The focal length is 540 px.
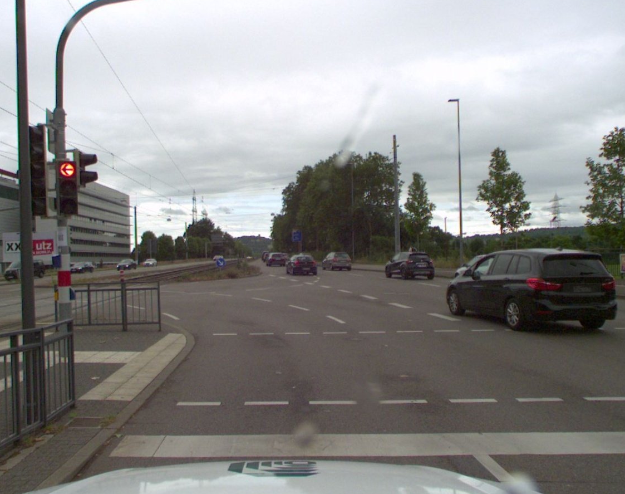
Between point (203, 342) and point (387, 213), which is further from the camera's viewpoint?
point (387, 213)

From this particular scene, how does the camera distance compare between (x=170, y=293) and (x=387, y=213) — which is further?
(x=387, y=213)

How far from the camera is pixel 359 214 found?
6331 cm

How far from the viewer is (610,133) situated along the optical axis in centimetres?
2614

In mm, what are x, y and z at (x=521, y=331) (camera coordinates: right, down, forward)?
(3991, 1615, 10828)

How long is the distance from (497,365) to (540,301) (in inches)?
124

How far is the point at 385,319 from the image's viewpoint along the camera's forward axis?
12.8 metres

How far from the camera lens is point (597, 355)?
8.36 m

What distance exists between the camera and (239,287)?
2552 cm

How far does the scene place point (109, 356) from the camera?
811cm

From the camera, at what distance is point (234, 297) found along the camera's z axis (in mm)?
19754

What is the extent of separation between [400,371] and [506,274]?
17.0 feet

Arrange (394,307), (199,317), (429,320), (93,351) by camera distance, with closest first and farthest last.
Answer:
(93,351)
(429,320)
(199,317)
(394,307)

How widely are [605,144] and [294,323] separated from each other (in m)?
20.6

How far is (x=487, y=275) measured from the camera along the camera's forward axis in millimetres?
12262

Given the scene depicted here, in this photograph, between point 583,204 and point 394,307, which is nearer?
point 394,307

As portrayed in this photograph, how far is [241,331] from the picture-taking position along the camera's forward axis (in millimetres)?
11061

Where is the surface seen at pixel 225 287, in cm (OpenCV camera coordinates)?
(-425, 192, 2556)

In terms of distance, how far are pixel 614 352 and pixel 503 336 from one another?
6.41 ft

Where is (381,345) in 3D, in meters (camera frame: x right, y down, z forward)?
(1.14, 1.66, 9.34)

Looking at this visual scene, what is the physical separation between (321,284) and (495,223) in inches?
629

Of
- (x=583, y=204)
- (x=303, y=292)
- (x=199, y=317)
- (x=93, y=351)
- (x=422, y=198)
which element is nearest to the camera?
(x=93, y=351)

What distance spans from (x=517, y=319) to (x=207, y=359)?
20.6 ft
